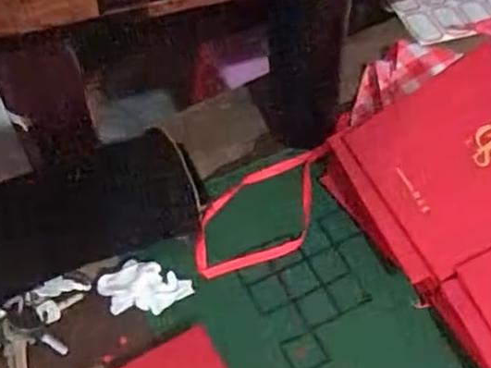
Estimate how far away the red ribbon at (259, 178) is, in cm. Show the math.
Edges: (327, 143), (202, 277)
Physical span ≈ 16.1 cm
Span in the image = √((327 − 202)² + (277 − 143)²) = 183 px
Focal length ≈ 640 px
Distance = focal length × physical span / span in the image = 640 × 16.1 / 183 = 56.3 cm
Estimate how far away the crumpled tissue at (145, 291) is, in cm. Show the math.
Edges: (96, 288), (194, 289)
Physical span ≈ 7.7 cm
Span in the image = √((194 − 96)² + (289 − 288)²) = 98 px
Distance = focal length × physical span / span in the image = 640 × 7.7 / 98 = 50.3 cm
